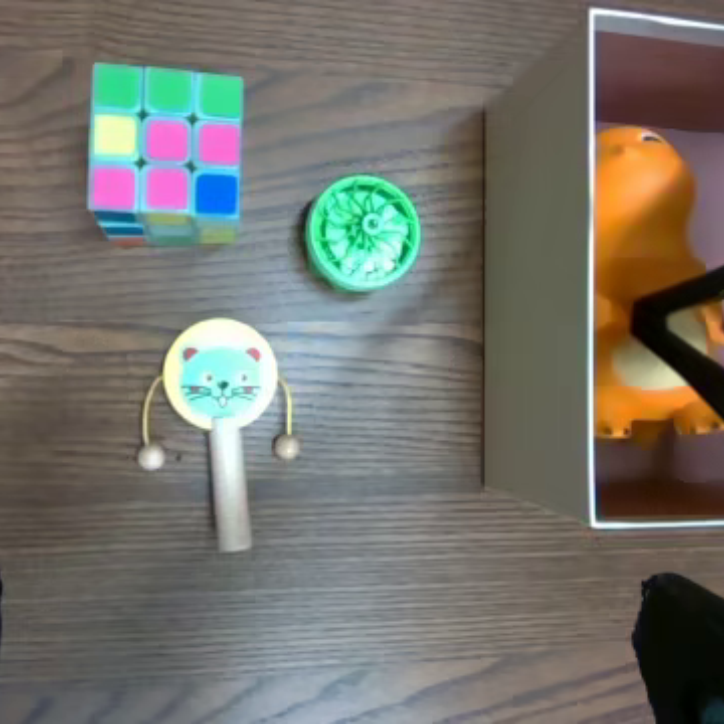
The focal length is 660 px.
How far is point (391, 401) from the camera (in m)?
0.32
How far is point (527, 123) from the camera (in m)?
0.28
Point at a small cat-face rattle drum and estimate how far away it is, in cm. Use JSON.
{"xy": [220, 379], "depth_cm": 29.3}
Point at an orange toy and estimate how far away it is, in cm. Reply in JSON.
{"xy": [644, 260], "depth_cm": 27.7}
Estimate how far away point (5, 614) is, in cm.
28.3
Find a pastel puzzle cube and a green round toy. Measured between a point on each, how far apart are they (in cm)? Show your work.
Pastel puzzle cube: pixel (165, 127), depth ≈ 24.7 cm
Green round toy: pixel (363, 222), depth ≈ 29.4 cm
Gap across the image ≈ 8.2 cm
Depth gap = 29.4 - 24.7 = 4.7 cm
Straight-line distance = √(gap across the image² + depth gap²) = √(8.2² + 4.7²) = 9.5 cm
